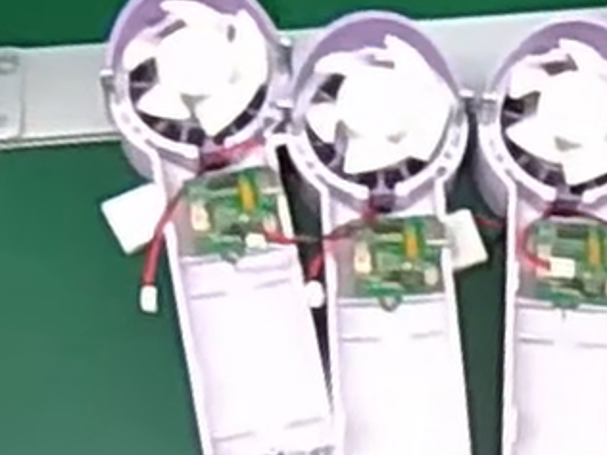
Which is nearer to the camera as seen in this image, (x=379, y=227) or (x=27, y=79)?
(x=379, y=227)

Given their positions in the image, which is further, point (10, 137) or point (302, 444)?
point (10, 137)

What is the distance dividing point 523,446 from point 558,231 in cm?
7.3

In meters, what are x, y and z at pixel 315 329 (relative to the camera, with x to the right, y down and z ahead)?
(0.004, 0.034, 0.476)

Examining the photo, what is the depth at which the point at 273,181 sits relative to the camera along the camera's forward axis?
495mm

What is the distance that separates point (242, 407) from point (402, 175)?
9.8cm

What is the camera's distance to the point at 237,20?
500mm

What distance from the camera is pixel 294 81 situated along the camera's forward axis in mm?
500

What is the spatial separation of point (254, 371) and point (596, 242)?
124 mm

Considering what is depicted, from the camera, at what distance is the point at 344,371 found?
471 mm

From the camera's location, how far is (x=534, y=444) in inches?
18.56

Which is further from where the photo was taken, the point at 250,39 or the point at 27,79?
the point at 27,79

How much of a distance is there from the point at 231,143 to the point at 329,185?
40mm

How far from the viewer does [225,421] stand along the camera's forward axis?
46.7cm

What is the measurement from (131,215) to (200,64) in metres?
0.061

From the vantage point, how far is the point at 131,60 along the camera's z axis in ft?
1.628

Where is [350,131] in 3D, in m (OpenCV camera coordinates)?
(0.016, -0.033, 0.486)

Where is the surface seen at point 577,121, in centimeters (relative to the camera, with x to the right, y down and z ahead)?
(9.3, -3.6, 47.9)

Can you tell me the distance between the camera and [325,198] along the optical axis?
1.613 feet

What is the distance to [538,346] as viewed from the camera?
19.03 inches

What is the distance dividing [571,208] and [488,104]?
0.151 feet
